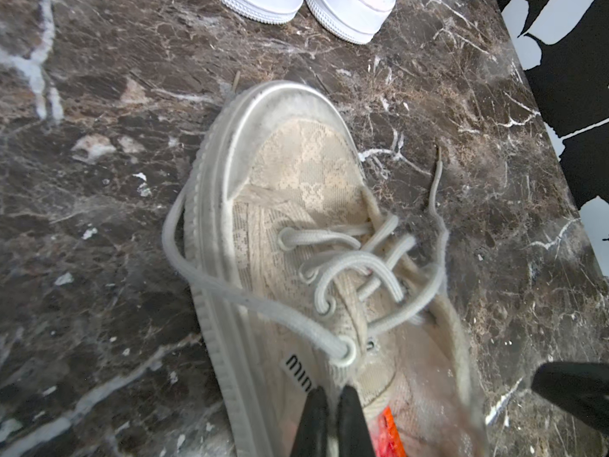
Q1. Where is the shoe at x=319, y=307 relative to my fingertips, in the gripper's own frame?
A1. 0.2 cm left, 2.5 cm up, 1.4 cm forward

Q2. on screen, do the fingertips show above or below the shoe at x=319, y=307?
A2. Below

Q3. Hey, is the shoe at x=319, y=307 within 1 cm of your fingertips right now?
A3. No

